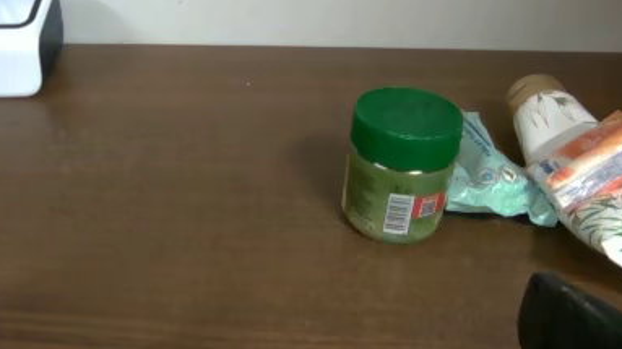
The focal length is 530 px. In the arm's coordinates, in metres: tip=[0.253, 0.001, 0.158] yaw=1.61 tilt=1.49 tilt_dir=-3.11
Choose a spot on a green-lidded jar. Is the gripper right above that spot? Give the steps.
Green-lidded jar: at (406, 127)
Going straight down, the gripper lands: below the image
Offset right in the image ≈ 0.093 m
Offset up in the image ≈ 0.203 m
Image right, in the arm's axes = (cos(yaw), sin(yaw)) = (cos(1.61), sin(1.61)) = (-0.039, 0.999)
Image up, in the arm's axes = (-sin(yaw), cos(yaw)) = (-0.999, -0.039)
Move = offset right × image right + offset up × image up = 0.093 × (-0.039, 0.999) + 0.203 × (-0.999, -0.039) = (-0.206, 0.085) m
New position = tip + move = (0.253, 0.001) + (-0.206, 0.085) = (0.047, 0.086) m
Length of the move = √((-0.206)² + 0.085²) = 0.223 m
Lined up (within 0.02 m)? 0.223 ≥ 0.02, so no
